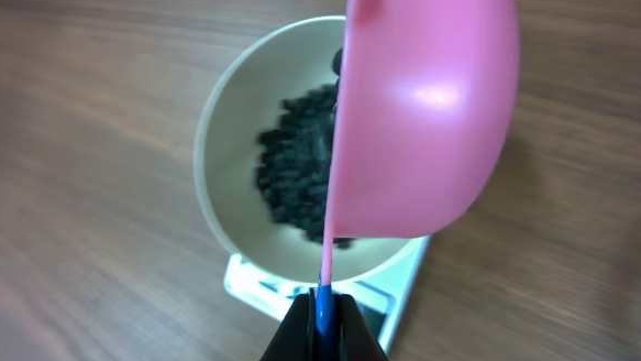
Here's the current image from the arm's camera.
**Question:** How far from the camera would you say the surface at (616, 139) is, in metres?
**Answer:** 0.248 metres

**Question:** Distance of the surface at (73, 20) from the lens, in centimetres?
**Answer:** 47.8 centimetres

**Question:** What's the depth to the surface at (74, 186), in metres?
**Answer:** 0.437 metres

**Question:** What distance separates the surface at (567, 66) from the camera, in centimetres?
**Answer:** 26.4 centimetres

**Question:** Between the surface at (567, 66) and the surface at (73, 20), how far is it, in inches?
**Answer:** 22.6 inches

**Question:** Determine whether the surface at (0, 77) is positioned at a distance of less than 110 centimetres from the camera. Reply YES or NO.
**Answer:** YES

